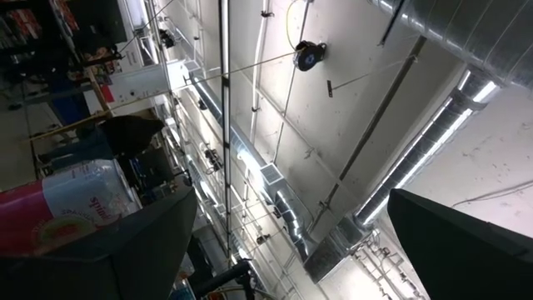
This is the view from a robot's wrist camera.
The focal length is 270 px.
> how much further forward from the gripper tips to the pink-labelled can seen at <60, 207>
approx. 8.7cm
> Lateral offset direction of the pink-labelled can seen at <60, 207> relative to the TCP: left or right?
left
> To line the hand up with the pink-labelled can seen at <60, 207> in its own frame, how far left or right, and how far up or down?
left: 17.6cm / down: 5.8cm
